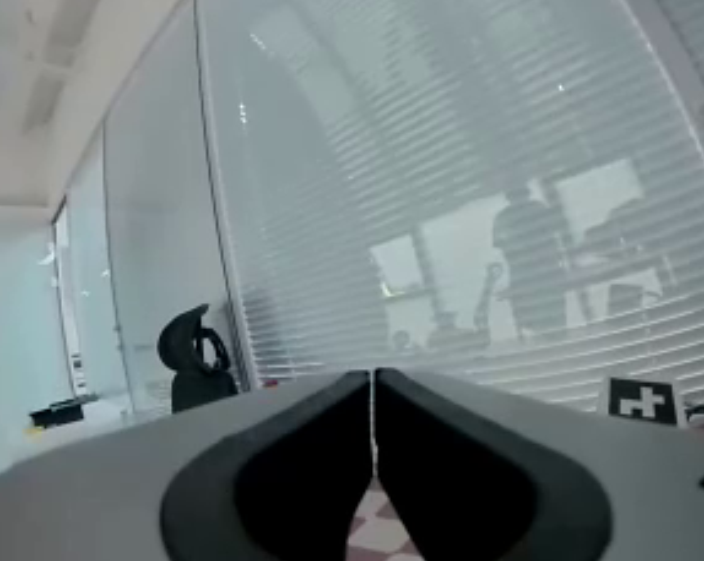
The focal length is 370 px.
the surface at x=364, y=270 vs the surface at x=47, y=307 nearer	The surface at x=364, y=270.
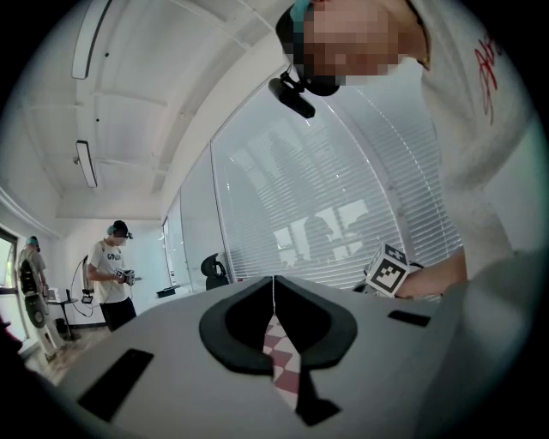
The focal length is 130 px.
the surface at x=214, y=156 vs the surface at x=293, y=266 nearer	The surface at x=293, y=266.
